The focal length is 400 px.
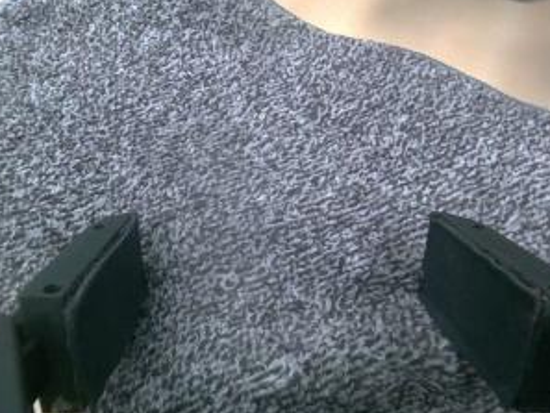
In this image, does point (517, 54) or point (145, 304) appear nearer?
point (145, 304)

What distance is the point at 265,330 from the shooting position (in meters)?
0.09

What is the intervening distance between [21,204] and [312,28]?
108 mm

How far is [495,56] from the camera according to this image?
16.6 centimetres

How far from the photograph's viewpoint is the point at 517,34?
0.573 ft

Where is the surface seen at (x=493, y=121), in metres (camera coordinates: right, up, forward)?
(0.063, 0.025, 0.122)

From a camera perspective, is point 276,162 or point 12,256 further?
point 276,162

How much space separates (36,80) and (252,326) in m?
0.10

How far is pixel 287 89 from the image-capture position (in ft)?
0.41

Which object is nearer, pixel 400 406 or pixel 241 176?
pixel 400 406

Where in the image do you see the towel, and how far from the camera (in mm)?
(267,158), 110 mm

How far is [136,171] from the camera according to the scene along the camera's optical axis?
0.340 feet

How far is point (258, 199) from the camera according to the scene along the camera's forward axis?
0.339 ft

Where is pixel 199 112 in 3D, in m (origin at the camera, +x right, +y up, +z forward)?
(-0.023, 0.028, 0.117)

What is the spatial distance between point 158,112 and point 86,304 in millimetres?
69

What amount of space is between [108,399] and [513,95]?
0.16m

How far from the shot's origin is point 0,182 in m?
0.10

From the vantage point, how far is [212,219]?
99 mm
